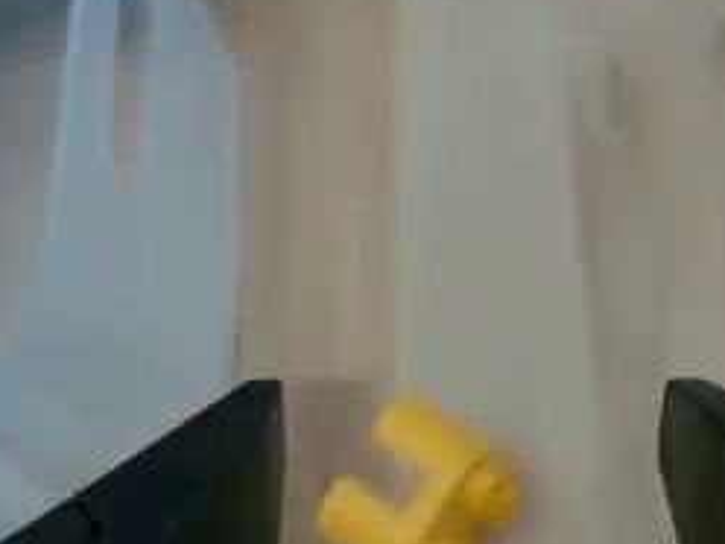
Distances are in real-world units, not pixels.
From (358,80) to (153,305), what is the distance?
0.09 metres

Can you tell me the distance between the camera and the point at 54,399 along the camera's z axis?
16.7 cm

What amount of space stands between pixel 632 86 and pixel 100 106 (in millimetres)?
121

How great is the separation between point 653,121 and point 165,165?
110mm

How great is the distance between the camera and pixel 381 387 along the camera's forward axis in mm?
212

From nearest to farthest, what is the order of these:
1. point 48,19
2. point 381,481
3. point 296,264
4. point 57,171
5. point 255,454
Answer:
1. point 255,454
2. point 57,171
3. point 381,481
4. point 296,264
5. point 48,19

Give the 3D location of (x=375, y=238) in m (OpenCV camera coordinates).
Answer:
(0.003, -0.008, 0.227)

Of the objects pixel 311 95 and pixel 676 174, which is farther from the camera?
pixel 311 95

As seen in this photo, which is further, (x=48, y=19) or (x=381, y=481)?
(x=48, y=19)

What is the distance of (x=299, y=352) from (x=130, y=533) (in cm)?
15.3

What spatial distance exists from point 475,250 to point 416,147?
32 millimetres

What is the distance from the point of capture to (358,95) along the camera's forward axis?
24.4 centimetres

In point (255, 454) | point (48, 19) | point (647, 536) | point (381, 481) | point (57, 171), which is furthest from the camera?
point (48, 19)

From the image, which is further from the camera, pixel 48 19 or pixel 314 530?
pixel 48 19

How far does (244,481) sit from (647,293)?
137 millimetres

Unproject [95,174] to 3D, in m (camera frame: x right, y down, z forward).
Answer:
(-0.048, -0.018, 0.171)

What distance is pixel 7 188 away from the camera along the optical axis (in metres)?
0.27

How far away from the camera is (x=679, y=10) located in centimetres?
22.4

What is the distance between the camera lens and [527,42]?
0.769 feet

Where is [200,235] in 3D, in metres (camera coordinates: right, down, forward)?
(-0.037, -0.008, 0.218)

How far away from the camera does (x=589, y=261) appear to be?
0.21m

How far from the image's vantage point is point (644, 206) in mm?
208

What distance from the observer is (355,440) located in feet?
0.69
